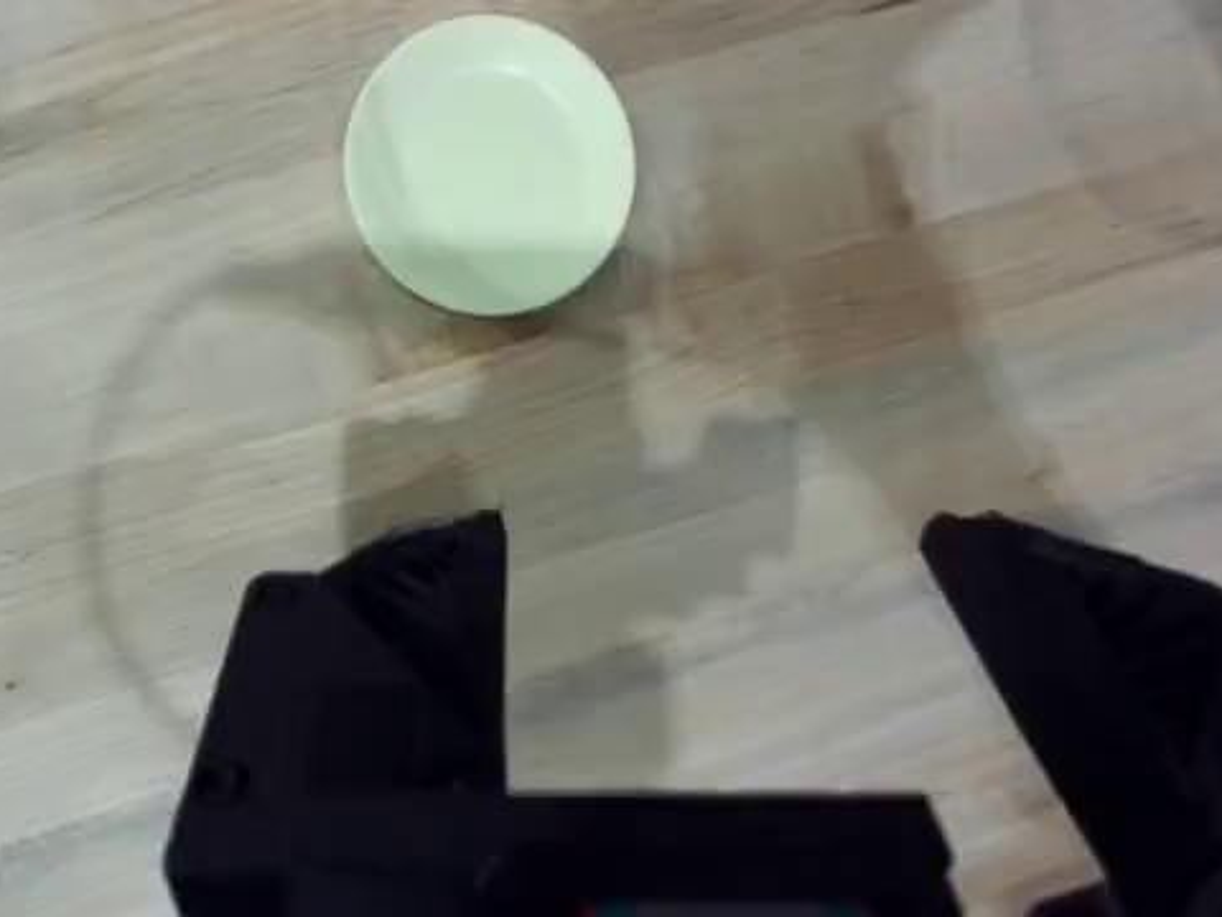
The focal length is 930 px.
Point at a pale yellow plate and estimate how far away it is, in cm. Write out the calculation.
Pixel: (490, 138)
Edge pixels: (344, 165), (635, 165)
Size in pixels = 635 - 344 = 291 px
Physical size ≈ 11.5 cm
Distance from the camera = focal length · physical size / size in pixels = 930 · 11.5 / 291 = 36.8 cm
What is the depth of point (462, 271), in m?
0.37
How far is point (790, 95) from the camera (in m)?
0.38
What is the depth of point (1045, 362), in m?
0.41
